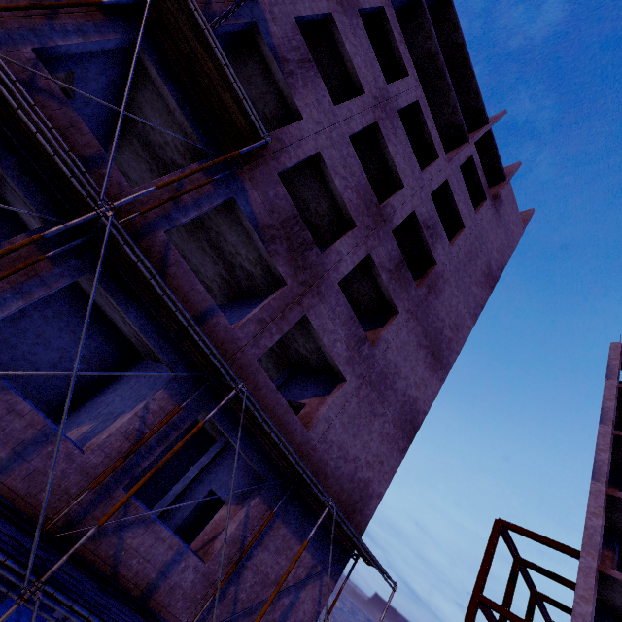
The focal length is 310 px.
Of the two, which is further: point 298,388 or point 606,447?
point 606,447

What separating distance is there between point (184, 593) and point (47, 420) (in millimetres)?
5011

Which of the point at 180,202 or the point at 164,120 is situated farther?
the point at 164,120

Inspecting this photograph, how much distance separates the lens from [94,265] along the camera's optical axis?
6.46 metres

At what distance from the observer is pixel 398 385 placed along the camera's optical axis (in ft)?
41.3

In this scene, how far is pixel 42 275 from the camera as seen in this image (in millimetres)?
5930

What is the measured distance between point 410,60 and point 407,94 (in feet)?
6.29

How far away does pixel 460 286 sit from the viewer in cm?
1639

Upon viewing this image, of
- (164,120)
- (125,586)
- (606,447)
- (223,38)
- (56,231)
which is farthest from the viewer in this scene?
(606,447)

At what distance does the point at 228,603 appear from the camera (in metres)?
7.73

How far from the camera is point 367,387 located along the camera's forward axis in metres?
11.4

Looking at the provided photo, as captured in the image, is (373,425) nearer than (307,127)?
No

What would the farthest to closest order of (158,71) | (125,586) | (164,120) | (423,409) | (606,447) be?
(606,447) → (423,409) → (164,120) → (158,71) → (125,586)

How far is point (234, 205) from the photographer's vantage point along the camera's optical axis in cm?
873

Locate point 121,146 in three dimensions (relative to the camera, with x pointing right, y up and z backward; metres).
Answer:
(-7.12, 6.20, -11.71)

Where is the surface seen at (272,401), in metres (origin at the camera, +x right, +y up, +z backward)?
(-1.10, -2.59, -8.88)

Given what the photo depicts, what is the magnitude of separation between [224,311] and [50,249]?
7.25m

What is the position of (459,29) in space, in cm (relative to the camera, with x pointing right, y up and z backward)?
(900, 1709, -1889)

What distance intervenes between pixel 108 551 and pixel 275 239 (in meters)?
8.20

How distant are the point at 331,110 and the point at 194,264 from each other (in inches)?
331

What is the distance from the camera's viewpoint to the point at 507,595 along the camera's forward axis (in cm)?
1817

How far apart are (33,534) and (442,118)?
23964 mm

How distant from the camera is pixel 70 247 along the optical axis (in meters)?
6.04
